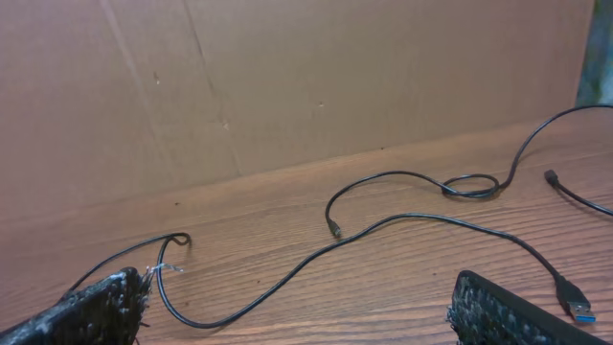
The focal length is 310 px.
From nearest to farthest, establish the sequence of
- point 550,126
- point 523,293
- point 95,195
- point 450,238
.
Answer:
point 523,293 → point 450,238 → point 550,126 → point 95,195

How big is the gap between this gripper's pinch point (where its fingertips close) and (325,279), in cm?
26.4

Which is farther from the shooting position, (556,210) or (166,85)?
(166,85)

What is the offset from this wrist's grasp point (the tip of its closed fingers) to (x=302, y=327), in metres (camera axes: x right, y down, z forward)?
(-0.001, 0.114, 0.200)

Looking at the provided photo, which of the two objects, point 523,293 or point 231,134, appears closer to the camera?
point 523,293

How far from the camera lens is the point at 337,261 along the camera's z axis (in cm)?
36.4

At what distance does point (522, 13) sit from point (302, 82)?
39.0cm

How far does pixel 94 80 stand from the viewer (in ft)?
1.90

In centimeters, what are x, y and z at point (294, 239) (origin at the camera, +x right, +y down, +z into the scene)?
(-1.2, 9.2, 42.1)

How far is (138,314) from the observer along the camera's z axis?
87mm

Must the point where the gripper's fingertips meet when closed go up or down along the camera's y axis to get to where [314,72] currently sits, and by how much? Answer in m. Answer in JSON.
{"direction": "up", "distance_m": 0.215}

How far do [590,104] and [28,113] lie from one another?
1.09m

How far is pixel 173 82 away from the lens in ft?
1.90

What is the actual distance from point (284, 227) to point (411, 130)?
0.33 metres

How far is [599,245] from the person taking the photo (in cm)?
30.3

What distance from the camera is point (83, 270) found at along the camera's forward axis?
0.46 m

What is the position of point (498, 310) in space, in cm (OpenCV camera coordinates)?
(4.6, 3.3, 7.3)

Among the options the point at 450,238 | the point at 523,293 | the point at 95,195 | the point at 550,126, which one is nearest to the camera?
the point at 523,293

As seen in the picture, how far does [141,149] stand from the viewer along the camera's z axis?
637 millimetres

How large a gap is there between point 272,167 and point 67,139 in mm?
423

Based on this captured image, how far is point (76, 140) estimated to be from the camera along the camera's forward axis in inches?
24.83

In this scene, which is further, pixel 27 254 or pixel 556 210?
pixel 27 254

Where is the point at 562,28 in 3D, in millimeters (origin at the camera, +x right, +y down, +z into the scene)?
(443, -244, 527)

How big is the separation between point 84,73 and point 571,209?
78.4 centimetres

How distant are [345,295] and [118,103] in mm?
553

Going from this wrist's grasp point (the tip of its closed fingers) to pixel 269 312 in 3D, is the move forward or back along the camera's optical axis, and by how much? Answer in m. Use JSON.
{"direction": "forward", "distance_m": 0.223}

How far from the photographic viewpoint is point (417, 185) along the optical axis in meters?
0.47
